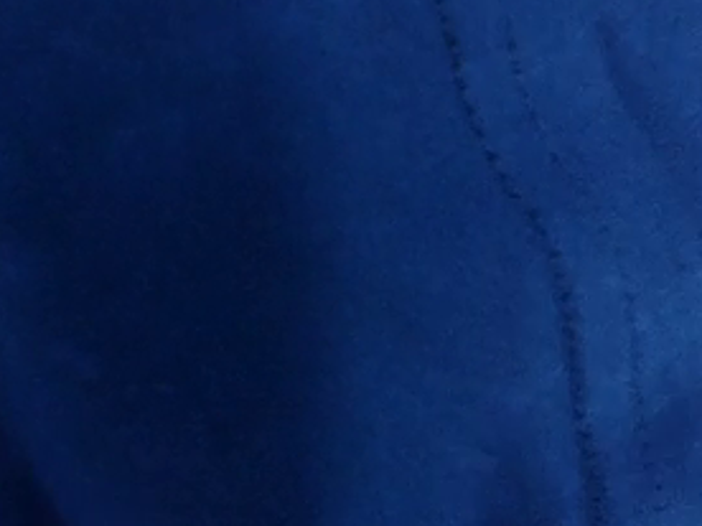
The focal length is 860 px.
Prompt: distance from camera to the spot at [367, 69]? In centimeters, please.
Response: Roughly 8.9 centimeters

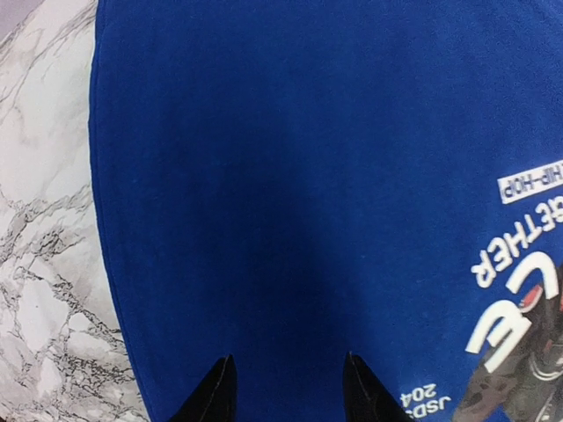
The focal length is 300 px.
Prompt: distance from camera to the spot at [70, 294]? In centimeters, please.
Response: Roughly 12.5 centimeters

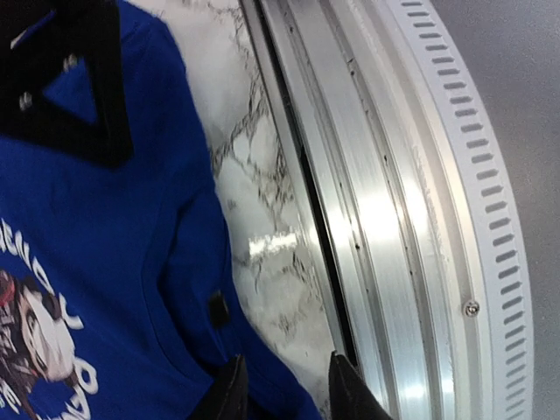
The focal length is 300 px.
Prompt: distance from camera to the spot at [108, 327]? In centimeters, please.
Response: Roughly 16.7 centimeters

